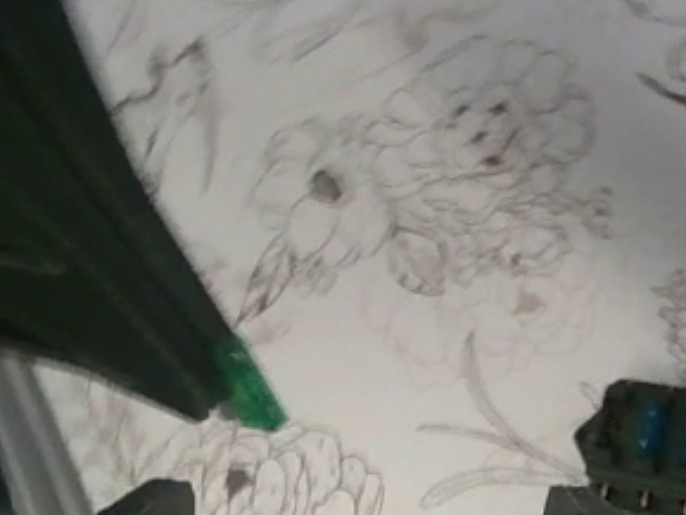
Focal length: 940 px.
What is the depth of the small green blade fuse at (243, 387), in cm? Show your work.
Actual size ≈ 1.7 cm
Edges: (223, 351), (267, 430)
Size in the image = sqrt((267 - 223)^2 + (430 - 351)^2) = 90 px
Depth = focal length * actual size / size in the image = 940 * 1.7 / 90 = 17.8 cm
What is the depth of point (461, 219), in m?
0.43
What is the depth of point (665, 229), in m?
0.39
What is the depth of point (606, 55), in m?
0.43
